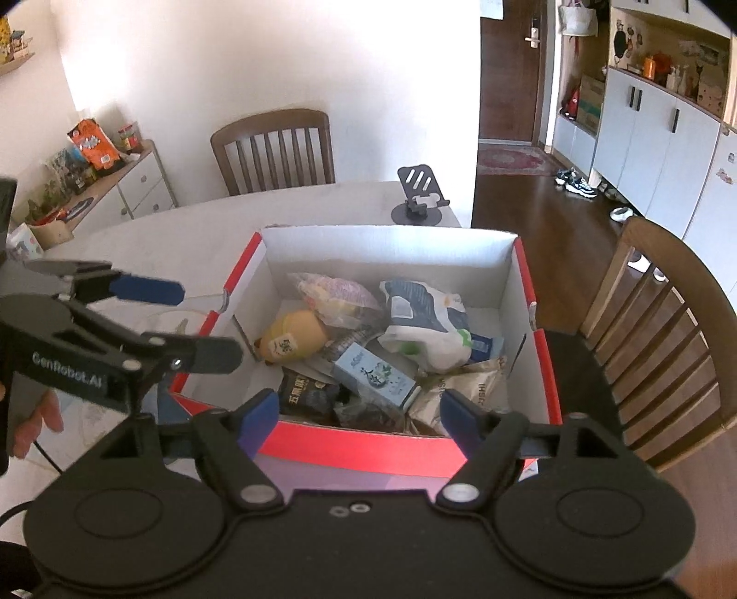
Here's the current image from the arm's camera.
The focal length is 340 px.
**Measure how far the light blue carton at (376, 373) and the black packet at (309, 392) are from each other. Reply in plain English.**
Somewhere around 62 mm.

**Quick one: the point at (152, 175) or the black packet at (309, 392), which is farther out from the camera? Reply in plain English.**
That would be the point at (152, 175).

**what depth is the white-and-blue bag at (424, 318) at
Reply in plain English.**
The white-and-blue bag at (424, 318) sits about 304 mm away.

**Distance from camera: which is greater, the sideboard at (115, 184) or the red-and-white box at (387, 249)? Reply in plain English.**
That's the sideboard.

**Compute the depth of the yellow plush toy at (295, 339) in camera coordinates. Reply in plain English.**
Approximately 325 mm.

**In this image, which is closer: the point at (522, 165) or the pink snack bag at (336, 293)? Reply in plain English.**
Going with the pink snack bag at (336, 293).

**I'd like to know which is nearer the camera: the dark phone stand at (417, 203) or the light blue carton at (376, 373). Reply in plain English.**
The light blue carton, I think.

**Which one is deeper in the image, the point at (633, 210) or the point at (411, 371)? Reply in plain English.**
That would be the point at (633, 210).

